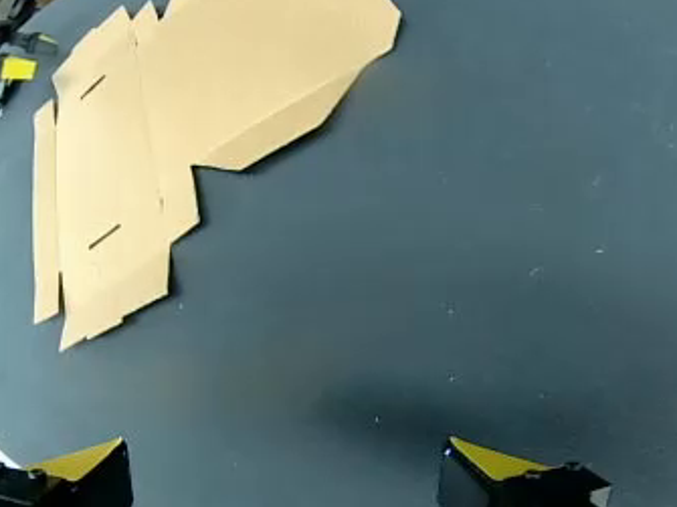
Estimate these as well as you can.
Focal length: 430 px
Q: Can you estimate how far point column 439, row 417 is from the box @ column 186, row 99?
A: I get 0.292 meters.
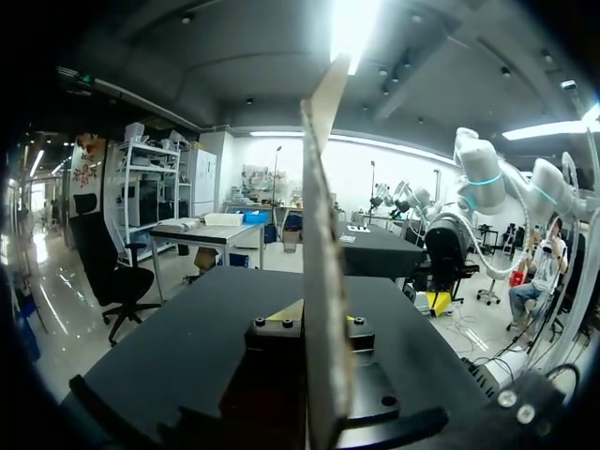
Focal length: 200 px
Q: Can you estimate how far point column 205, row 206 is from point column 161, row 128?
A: I get 1.953 meters.
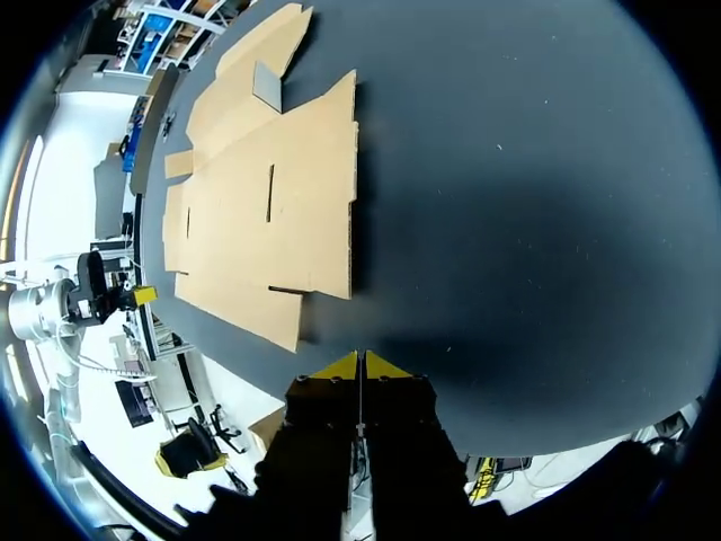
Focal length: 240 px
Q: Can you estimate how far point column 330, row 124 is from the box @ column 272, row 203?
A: I get 0.071 meters.
